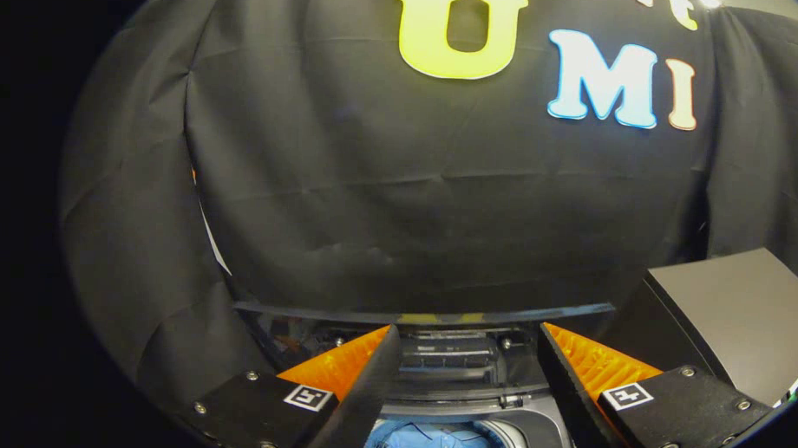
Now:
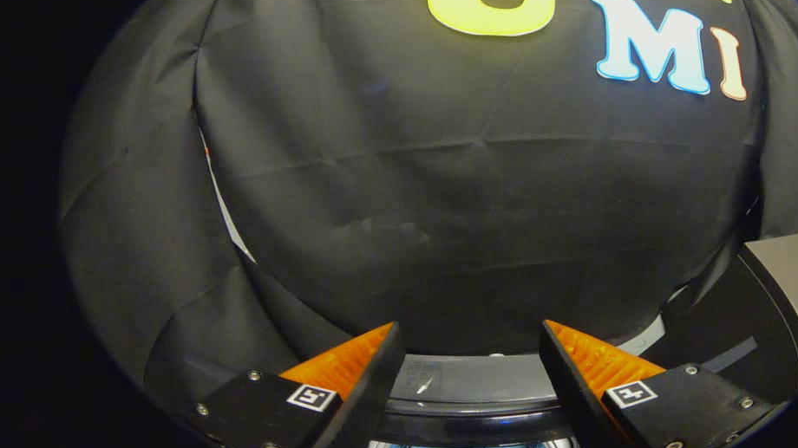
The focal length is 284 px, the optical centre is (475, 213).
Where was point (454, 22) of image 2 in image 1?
[421, 66]
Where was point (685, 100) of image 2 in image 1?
[630, 135]
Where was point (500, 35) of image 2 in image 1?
[461, 78]
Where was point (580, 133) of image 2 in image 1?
[529, 168]
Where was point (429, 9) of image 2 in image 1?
[400, 52]
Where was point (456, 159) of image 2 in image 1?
[417, 191]
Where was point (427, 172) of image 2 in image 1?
[391, 203]
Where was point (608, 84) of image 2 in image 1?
[557, 123]
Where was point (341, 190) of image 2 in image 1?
[316, 216]
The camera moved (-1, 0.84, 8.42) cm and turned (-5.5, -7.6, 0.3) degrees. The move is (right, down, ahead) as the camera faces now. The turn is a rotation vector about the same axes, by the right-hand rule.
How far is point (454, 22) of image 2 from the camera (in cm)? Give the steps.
Match in image 1: (421, 66)
Lens distortion: too large to triangulate
Depth ≈ 44.6 cm
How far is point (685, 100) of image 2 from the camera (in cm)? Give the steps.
Match in image 1: (630, 135)
Lens distortion: too large to triangulate
Depth ≈ 54.5 cm
